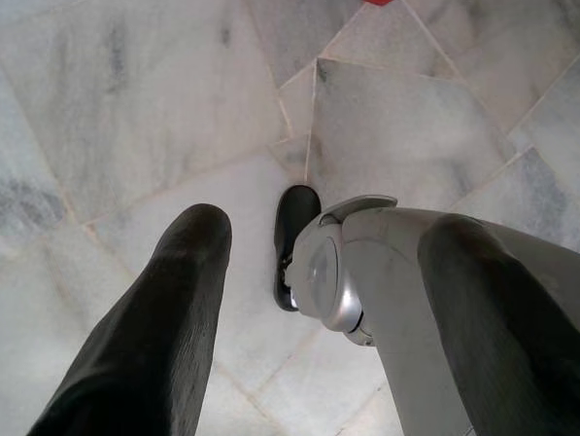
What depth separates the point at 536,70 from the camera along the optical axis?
2.131 feet

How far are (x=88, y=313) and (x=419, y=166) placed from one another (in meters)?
0.574

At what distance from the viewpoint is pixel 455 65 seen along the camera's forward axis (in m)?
0.640

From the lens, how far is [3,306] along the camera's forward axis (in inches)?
24.52

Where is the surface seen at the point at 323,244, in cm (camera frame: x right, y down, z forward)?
(2.7, 2.2, 32.1)

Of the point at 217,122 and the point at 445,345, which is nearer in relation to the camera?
the point at 445,345

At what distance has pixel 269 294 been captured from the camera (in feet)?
2.085

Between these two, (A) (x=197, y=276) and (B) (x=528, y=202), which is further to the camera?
(B) (x=528, y=202)

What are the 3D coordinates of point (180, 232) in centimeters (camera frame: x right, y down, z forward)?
(-2.4, 0.3, 8.7)

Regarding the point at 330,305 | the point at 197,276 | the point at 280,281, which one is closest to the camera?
the point at 197,276

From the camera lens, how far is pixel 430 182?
64.8 cm

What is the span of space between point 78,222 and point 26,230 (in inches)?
3.08

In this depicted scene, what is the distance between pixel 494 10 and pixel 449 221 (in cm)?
70.4

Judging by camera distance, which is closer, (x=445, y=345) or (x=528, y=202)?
(x=445, y=345)

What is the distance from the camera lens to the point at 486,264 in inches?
3.01

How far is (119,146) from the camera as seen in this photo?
2.032 feet

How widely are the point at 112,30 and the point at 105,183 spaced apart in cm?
23.3

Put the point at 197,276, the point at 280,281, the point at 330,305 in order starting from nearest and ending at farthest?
the point at 197,276, the point at 330,305, the point at 280,281

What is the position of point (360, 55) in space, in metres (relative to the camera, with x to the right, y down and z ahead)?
(0.112, -0.256, 0.629)

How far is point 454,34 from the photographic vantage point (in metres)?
0.637

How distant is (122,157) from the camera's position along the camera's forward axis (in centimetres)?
62.0

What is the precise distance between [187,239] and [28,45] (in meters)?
0.699

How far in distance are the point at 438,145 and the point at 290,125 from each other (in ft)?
0.803
